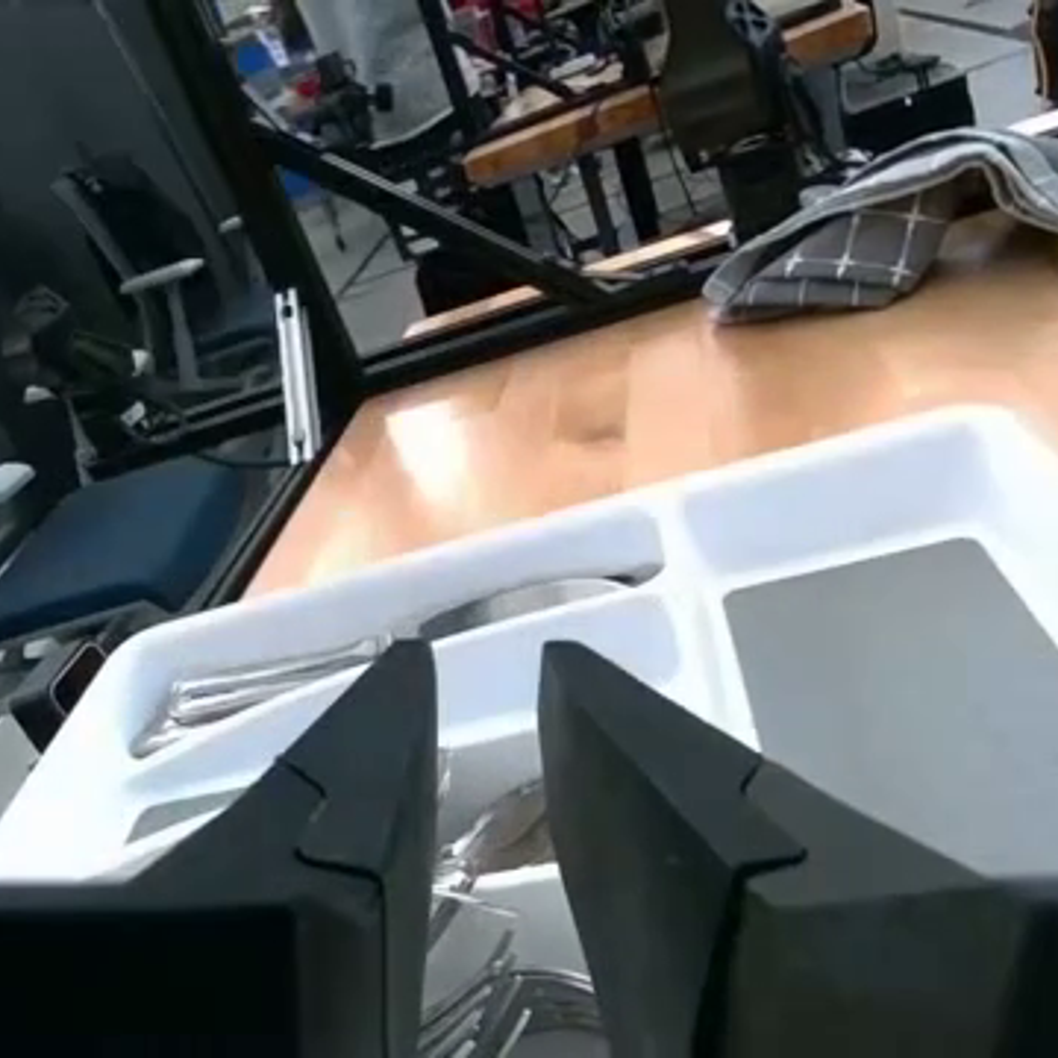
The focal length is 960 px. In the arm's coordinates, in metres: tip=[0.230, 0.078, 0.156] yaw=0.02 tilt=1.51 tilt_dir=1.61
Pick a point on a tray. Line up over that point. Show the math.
Tray: pixel (874, 630)
Going straight down, the gripper lands: below the image
Gap right in the image ≈ 0.108 m
Gap up in the image ≈ 0.202 m
Image right, in the arm's axes = (cos(yaw), sin(yaw)) = (cos(0.02), sin(0.02)) = (1.000, 0.020)
Image up, in the arm's axes = (-sin(yaw), cos(yaw)) = (-0.020, 1.000)
Move = gap right · image right + gap up · image up = 0.108 · (1.000, 0.020) + 0.202 · (-0.020, 1.000) = (0.104, 0.204) m
Target = tip + move = (0.230, 0.078) + (0.104, 0.204) = (0.334, 0.282) m
Length of the move = √(0.104² + 0.204²) = 0.229 m
Lined up to begin with (within 0.02 m)? 0.229 ≥ 0.02, so no
